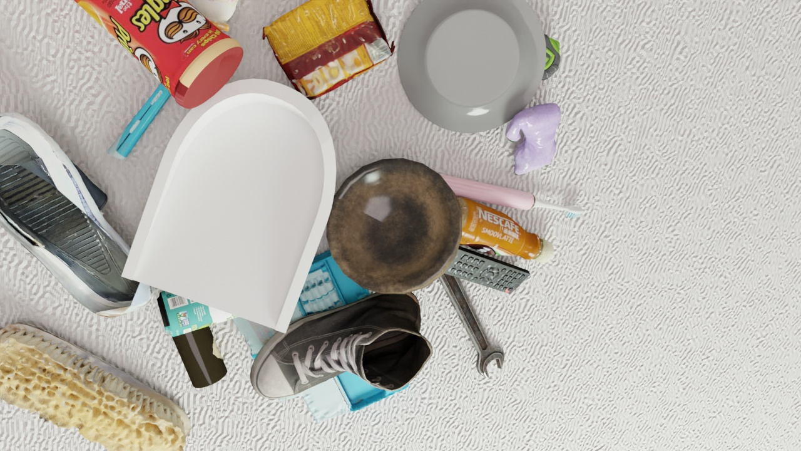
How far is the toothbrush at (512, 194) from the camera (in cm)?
76.9
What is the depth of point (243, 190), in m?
0.62
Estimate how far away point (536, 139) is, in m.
0.71
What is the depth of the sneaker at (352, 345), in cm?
70.0
